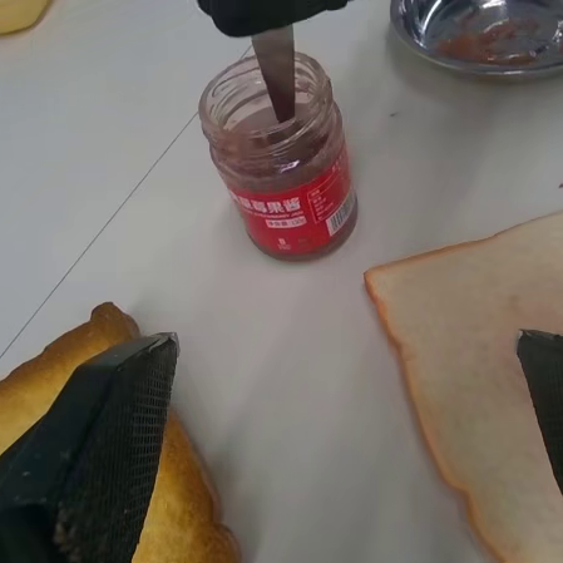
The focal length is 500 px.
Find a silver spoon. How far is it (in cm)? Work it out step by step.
Location: (277, 78)
Opposite edges: (263, 76), (295, 73)
Size in the image = √((295 - 263)² + (76 - 73)²) = 32 px
Real size ≈ 1.2 cm
Distance = focal length × real size / size in the image = 500 × 1.2 / 32 = 18.8 cm
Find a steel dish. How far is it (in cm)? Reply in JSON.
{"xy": [522, 31], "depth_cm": 29.4}
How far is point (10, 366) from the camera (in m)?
0.262
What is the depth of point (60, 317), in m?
0.271
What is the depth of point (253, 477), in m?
0.204
